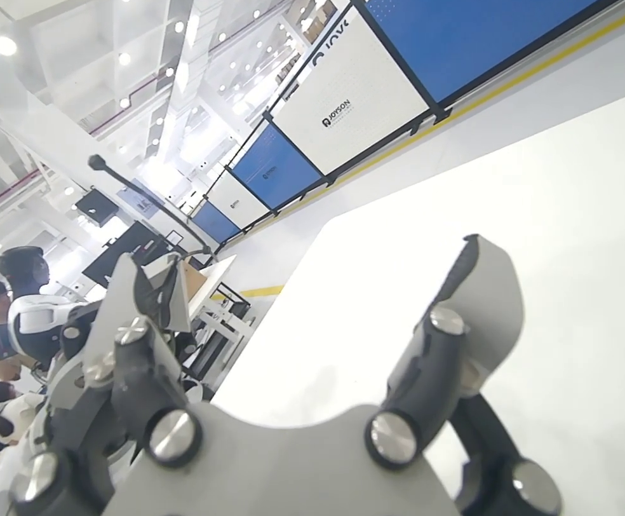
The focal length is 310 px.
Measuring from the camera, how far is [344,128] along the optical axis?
269.8 centimetres

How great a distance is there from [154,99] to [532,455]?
8344mm

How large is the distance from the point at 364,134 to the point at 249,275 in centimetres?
184.6

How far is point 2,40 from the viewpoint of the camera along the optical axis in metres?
3.901

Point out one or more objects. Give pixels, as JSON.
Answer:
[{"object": "zip tie", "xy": [155, 199]}]

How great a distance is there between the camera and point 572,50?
1.627 m

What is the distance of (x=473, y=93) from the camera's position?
2145mm

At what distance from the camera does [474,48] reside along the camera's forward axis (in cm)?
189.2

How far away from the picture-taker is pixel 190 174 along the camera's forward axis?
636.6 cm

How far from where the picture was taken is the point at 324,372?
0.402 meters

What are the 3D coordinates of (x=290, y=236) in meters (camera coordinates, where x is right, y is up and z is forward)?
(-0.217, 0.241, 2.965)

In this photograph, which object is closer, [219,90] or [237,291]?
[237,291]

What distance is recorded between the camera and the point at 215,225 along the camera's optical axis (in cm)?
504.5

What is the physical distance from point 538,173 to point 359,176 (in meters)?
2.454

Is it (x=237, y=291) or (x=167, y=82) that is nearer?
(x=237, y=291)

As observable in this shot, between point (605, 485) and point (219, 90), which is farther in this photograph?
point (219, 90)

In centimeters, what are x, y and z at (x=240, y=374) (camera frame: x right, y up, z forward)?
(-13.9, -22.5, 56.2)

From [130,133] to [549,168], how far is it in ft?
26.066
